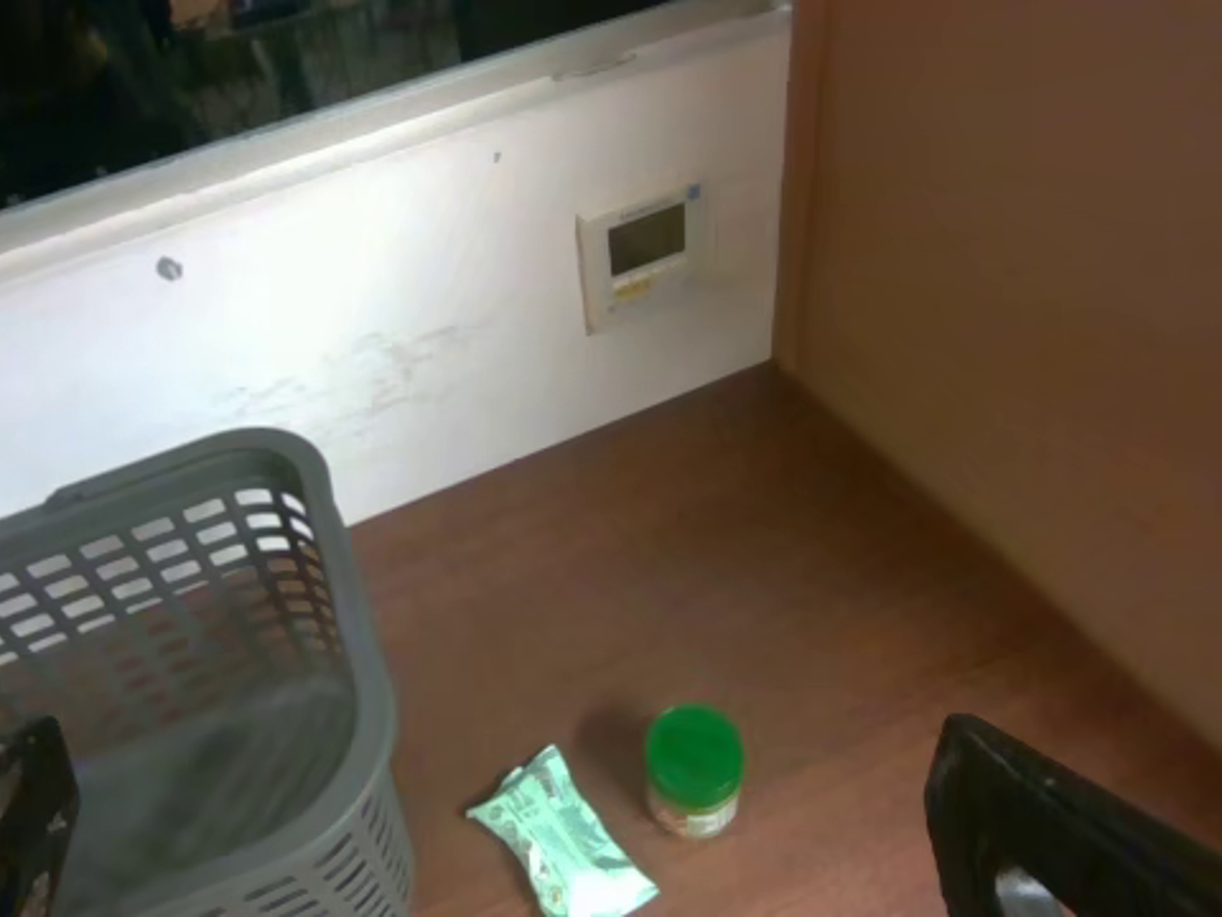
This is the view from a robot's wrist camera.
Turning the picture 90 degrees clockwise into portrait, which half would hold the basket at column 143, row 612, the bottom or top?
top

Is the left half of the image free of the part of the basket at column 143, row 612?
no

